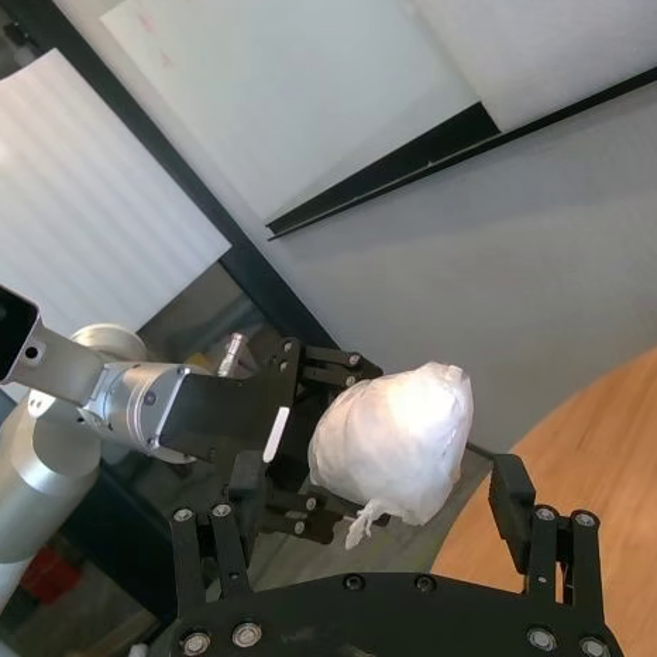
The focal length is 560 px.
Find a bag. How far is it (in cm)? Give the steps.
Position in the image: (396, 434)
Edge pixels: (373, 379), (421, 524)
Apparent size = sqrt((421 - 373)^2 + (524 - 379)^2) = 153 px
Physical size: about 4.7 cm
Distance from the camera = focal length * physical size / apparent size = 560 * 4.7 / 153 = 17.2 cm
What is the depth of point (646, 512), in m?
0.435
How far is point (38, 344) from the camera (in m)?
0.274
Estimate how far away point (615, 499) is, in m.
0.465
